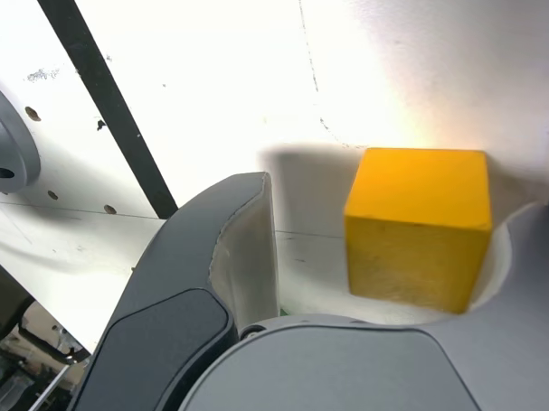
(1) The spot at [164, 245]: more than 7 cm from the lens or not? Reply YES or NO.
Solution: YES.
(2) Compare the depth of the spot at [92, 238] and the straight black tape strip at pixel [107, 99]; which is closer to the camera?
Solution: The straight black tape strip at pixel [107, 99].
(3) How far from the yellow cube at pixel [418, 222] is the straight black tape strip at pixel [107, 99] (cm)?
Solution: Approximately 14.9 cm.
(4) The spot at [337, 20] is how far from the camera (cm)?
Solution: Approximately 11.1 cm.
